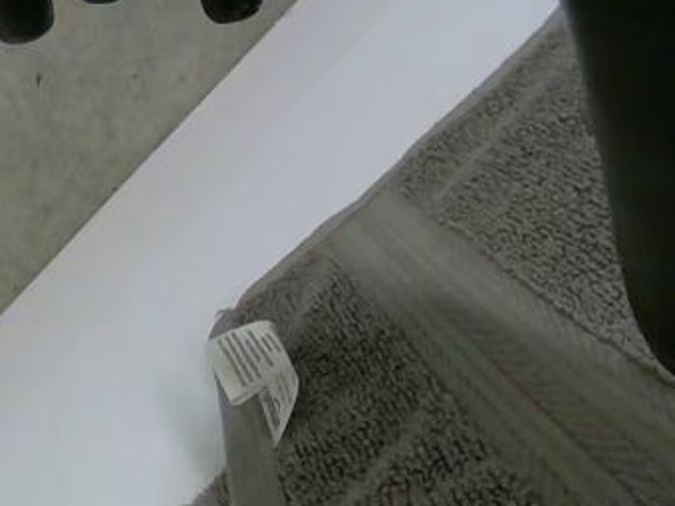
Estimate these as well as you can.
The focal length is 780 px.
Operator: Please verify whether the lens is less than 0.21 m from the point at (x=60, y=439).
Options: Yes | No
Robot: No
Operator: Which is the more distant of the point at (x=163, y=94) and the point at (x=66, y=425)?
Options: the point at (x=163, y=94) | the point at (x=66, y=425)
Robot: the point at (x=163, y=94)
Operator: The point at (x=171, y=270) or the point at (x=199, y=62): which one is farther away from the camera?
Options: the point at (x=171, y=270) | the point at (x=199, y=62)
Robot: the point at (x=199, y=62)
